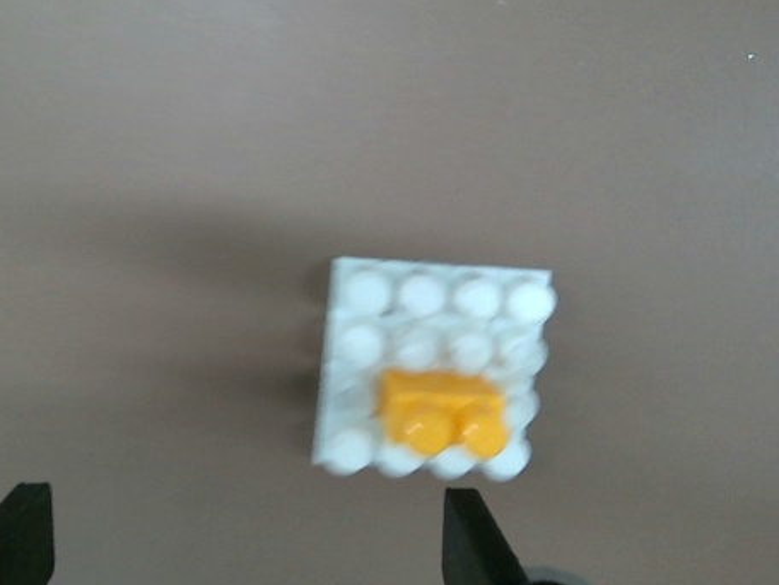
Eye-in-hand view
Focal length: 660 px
### Does the yellow block lie left or right of the jaws?
Right for the yellow block.

### Let me know the depth of the yellow block. [cm]
Roughly 35.8cm.

